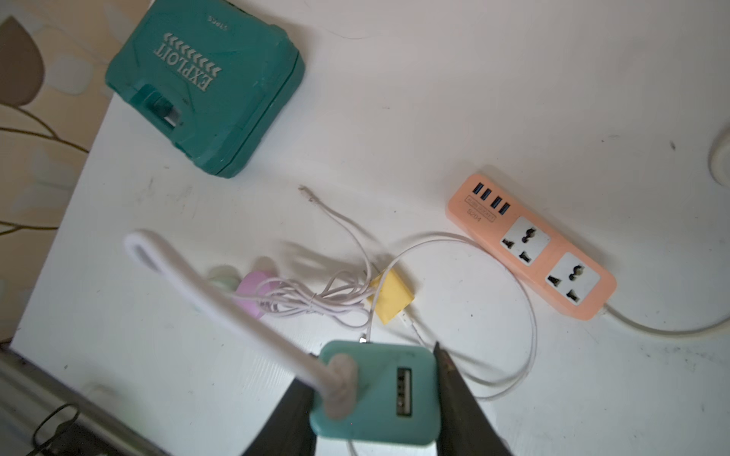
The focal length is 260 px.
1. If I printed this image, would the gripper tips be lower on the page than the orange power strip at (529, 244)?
Yes.
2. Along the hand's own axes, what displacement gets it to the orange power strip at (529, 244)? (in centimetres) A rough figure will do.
Right: 15 centimetres, down: 4 centimetres and forward: 15 centimetres.
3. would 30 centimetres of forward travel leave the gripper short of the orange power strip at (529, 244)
No.
